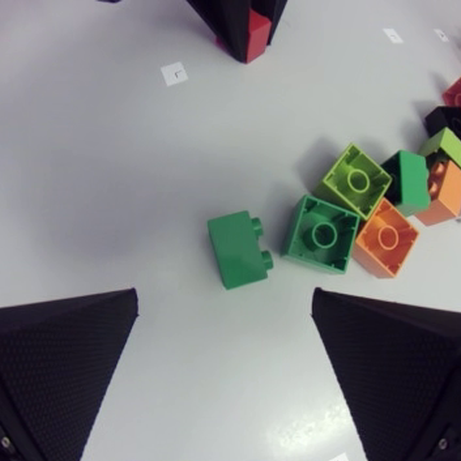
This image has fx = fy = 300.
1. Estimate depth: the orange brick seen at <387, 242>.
14.6 cm.
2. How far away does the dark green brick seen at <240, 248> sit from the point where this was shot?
12.9 cm.
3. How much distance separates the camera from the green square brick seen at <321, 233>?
14.8 cm.
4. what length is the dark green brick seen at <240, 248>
3.1 cm.
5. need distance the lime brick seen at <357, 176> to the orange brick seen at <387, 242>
4.0 cm.
